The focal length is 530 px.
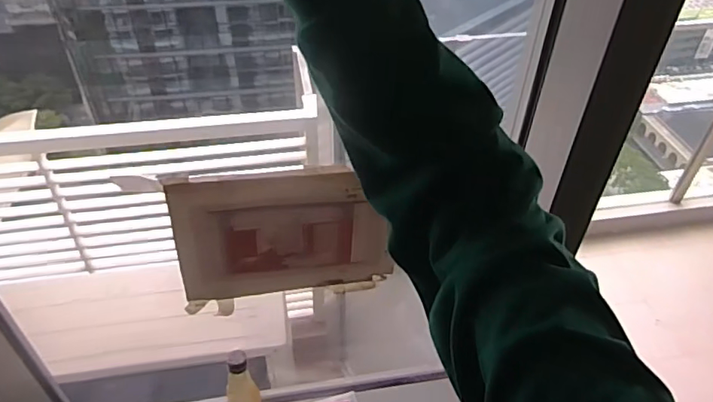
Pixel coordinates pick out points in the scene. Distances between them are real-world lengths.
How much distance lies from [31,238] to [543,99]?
1.758 metres

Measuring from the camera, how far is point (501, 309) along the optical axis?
0.277 metres

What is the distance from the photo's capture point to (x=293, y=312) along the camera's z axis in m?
2.267

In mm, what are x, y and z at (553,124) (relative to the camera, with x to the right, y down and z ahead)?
(224, -87, 605)

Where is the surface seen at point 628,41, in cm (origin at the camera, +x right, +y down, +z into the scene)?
(25.5, -15.0, 49.6)

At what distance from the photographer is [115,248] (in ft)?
6.529

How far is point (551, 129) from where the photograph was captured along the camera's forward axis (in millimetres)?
610

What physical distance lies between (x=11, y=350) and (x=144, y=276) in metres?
1.347

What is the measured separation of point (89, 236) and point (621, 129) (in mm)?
1831

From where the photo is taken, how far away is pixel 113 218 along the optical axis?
1.941 metres

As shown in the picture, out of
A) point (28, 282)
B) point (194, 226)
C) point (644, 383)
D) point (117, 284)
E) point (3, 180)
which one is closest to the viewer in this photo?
point (644, 383)

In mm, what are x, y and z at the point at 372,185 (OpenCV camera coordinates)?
(11, -11, 362)

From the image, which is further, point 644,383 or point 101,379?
point 101,379

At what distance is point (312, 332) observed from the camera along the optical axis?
2278mm

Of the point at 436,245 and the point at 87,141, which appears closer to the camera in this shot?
the point at 436,245

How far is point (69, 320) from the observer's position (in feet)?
6.420

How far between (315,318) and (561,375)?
7.147ft

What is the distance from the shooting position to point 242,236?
0.703 metres

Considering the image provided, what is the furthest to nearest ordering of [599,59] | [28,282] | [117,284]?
[117,284] > [28,282] > [599,59]

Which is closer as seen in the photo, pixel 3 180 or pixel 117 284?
pixel 3 180

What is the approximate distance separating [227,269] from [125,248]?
1458 mm

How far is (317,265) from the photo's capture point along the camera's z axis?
75.3 centimetres

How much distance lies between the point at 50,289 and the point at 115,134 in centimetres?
63.5
